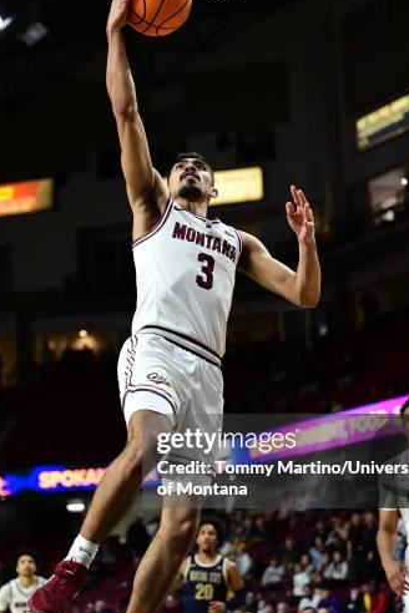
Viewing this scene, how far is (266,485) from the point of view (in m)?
7.32

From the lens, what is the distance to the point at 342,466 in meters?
7.88

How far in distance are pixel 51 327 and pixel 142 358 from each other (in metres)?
31.3

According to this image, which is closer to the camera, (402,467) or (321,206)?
(402,467)

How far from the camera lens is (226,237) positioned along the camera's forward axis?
591cm

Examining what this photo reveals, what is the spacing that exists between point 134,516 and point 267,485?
2349 cm

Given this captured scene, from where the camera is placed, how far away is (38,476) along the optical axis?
88.8ft

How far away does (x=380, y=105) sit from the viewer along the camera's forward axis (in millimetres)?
30740

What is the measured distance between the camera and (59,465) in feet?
88.7

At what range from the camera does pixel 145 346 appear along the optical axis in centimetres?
543

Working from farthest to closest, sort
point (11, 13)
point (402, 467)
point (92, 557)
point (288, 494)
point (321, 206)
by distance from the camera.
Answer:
point (321, 206) → point (11, 13) → point (288, 494) → point (402, 467) → point (92, 557)

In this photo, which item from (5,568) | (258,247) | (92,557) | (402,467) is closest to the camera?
(92,557)

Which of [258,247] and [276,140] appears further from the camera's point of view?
[276,140]

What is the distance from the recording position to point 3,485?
28394mm

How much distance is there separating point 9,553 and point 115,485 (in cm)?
2373

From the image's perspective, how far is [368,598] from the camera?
14.1 metres

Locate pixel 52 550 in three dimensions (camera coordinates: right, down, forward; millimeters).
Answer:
(-3848, 6191, 28124)

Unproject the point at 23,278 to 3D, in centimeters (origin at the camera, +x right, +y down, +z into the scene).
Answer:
(-596, -92, 3658)

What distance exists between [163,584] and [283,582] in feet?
44.9

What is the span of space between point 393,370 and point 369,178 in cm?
828

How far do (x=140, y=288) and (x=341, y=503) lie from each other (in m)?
4.77

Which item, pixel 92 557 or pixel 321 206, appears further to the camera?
pixel 321 206

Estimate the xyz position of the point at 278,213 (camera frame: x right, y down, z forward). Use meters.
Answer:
(2.23, -2.79, 33.59)
